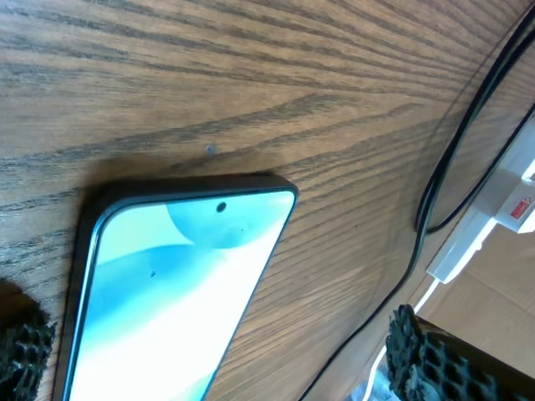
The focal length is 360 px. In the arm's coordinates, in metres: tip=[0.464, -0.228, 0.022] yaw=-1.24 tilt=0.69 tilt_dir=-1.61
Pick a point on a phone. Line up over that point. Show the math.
Phone: at (176, 291)
Spot straight below the gripper: (174, 276)
Error right in the image ≈ 0.001 m
Error up in the image ≈ -0.008 m
Image right, in the arm's axes = (cos(yaw), sin(yaw)) = (cos(-1.24), sin(-1.24)) = (0.325, -0.946)
Image up, in the arm's axes = (-sin(yaw), cos(yaw)) = (0.946, 0.325)
Move = error right × image right + error up × image up = 0.001 × (0.325, -0.946) + (-0.008) × (0.946, 0.325) = (-0.007, -0.004) m
Target = tip + move = (0.464, -0.228) + (-0.007, -0.004) = (0.457, -0.232) m
Length of the move = √((-0.007)² + (-0.004)²) = 0.008 m
Already lined up (within 0.02 m)? 0.008 < 0.02, so yes
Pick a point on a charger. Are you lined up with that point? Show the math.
Charger: at (524, 205)
Spot straight below the gripper: (174, 276)
Error right in the image ≈ 0.374 m
Error up in the image ≈ -0.142 m (measured parallel to the ground, though from here the point appears above the landing spot)
Image right, in the arm's axes = (cos(yaw), sin(yaw)) = (cos(-1.24), sin(-1.24)) = (0.325, -0.946)
Image up, in the arm's axes = (-sin(yaw), cos(yaw)) = (0.946, 0.325)
Move = error right × image right + error up × image up = 0.374 × (0.325, -0.946) + (-0.142) × (0.946, 0.325) = (-0.013, -0.400) m
Target = tip + move = (0.464, -0.228) + (-0.013, -0.400) = (0.451, -0.628) m
Length of the move = √((-0.013)² + (-0.400)²) = 0.400 m
Lined up (within 0.02 m)? 0.400 ≥ 0.02, so no
